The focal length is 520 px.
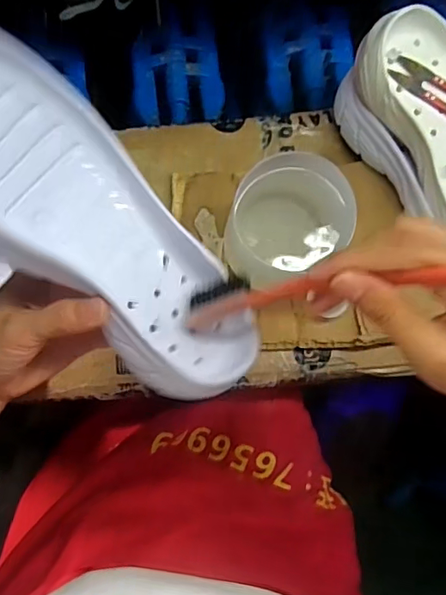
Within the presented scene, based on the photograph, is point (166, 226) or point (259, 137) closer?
point (166, 226)

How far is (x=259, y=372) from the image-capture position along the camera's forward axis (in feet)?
1.524

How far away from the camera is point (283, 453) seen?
50.4 centimetres

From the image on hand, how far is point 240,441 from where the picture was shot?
0.505 meters

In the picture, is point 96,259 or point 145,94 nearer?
point 96,259

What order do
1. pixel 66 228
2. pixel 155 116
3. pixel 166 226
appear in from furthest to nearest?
pixel 155 116 → pixel 166 226 → pixel 66 228

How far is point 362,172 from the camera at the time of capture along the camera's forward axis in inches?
19.53

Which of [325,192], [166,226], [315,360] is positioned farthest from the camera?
[315,360]

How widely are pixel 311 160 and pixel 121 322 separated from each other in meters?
0.211

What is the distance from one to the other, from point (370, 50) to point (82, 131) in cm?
26.7

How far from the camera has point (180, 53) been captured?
0.546 meters

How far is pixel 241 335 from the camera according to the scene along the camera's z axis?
330 millimetres

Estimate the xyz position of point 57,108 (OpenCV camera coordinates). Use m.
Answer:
(-0.087, -0.098, 0.272)

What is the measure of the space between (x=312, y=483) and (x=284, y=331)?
0.167 meters

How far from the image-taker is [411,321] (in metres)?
0.255

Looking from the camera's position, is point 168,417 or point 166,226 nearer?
point 166,226

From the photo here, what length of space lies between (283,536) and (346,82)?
40.4 centimetres

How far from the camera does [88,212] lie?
28.6 centimetres

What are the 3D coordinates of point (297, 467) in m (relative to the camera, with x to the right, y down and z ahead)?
(0.074, 0.169, 0.510)

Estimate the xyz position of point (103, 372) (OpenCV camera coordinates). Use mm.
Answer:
(-107, 68, 450)

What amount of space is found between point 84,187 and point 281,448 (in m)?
0.331

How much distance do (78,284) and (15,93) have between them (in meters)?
0.098

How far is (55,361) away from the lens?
32.9 centimetres
